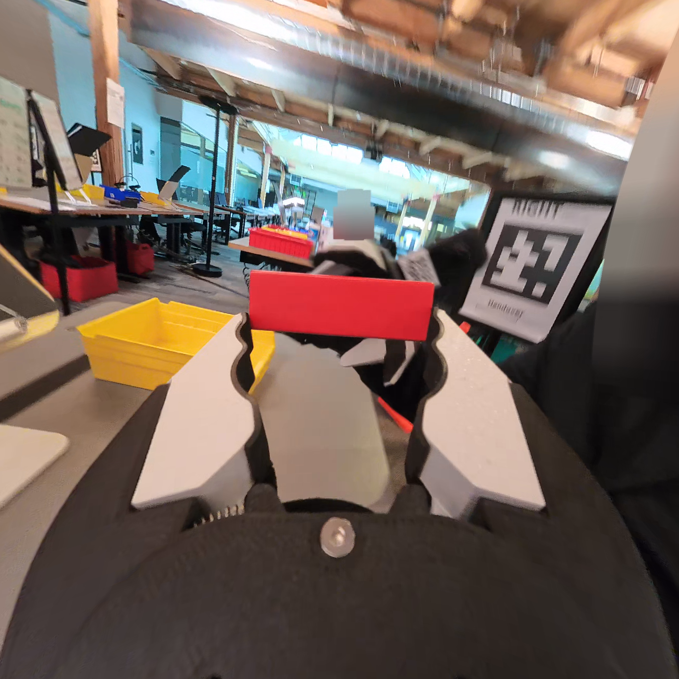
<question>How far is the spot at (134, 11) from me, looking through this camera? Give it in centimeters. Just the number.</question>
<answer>331.4</answer>
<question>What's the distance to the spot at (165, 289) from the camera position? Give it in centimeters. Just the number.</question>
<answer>299.5</answer>
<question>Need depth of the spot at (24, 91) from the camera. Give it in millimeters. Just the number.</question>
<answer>961</answer>
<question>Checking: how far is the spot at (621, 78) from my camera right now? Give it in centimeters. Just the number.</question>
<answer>311.4</answer>
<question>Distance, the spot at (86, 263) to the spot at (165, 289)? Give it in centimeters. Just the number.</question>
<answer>65.8</answer>
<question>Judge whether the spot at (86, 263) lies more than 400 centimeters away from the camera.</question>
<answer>No.</answer>
